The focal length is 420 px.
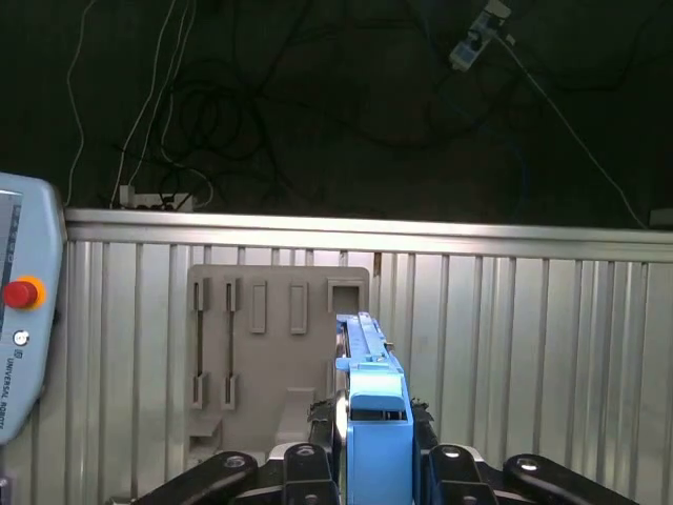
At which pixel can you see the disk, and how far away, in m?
[341,416], 0.136 m

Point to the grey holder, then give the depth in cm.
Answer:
(276, 348), 47.9 cm

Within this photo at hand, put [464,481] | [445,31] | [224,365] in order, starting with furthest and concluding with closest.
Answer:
1. [445,31]
2. [224,365]
3. [464,481]

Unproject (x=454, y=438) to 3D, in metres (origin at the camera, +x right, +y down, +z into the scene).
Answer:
(0.141, 0.215, 0.492)

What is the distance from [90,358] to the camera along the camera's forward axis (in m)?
0.487

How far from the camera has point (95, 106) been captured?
133.1 cm

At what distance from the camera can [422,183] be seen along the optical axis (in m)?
1.325

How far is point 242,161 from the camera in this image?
4.350ft

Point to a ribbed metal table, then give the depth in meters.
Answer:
[526, 348], 0.491 meters

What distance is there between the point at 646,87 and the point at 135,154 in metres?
1.651

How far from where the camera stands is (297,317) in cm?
47.1

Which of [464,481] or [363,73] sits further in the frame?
[363,73]

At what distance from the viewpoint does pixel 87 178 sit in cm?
133.5

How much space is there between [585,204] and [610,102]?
333 millimetres

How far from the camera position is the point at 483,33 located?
1273 mm

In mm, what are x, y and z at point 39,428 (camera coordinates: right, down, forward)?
(-353, 203, 489)

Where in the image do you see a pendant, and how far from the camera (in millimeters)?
(21,317), 448 millimeters

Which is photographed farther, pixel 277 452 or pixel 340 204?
pixel 340 204

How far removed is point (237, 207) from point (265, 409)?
944 mm

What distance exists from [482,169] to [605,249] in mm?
888

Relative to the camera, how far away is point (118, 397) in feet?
1.604
